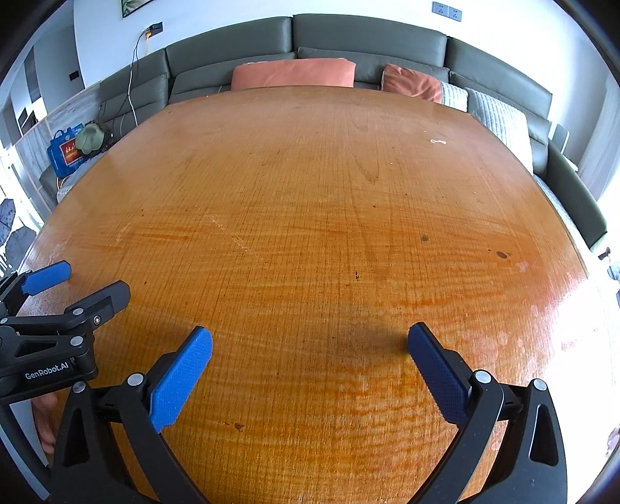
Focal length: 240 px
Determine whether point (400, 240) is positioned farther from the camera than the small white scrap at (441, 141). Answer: No
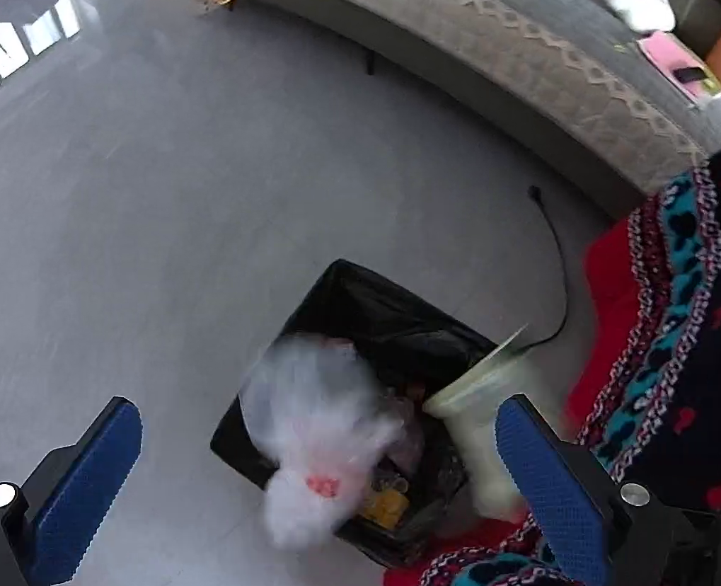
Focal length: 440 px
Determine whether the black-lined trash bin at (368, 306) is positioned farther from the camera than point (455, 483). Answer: Yes
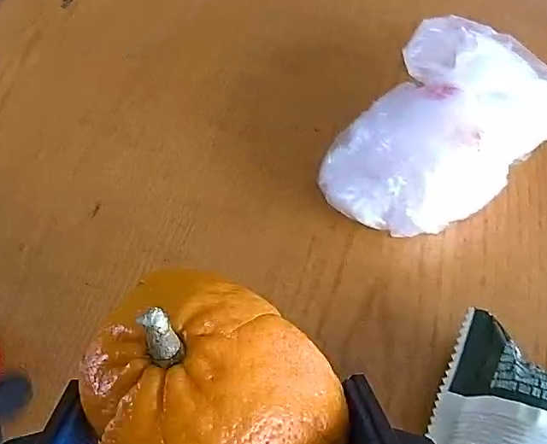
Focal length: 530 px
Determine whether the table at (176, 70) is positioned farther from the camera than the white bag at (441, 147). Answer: Yes
